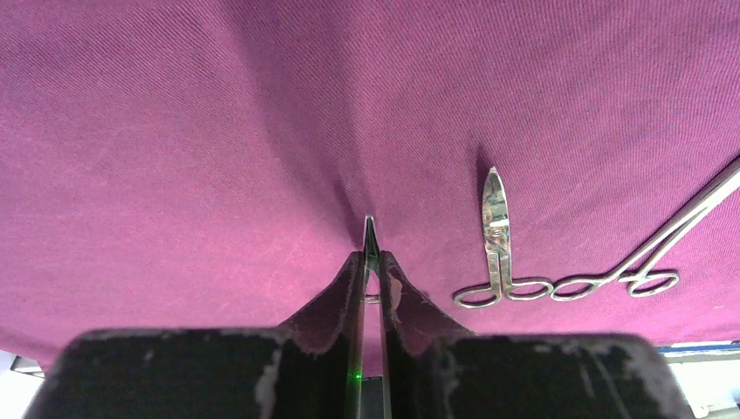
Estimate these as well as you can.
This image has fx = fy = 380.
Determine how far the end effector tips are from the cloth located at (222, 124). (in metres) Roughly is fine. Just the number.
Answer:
0.07
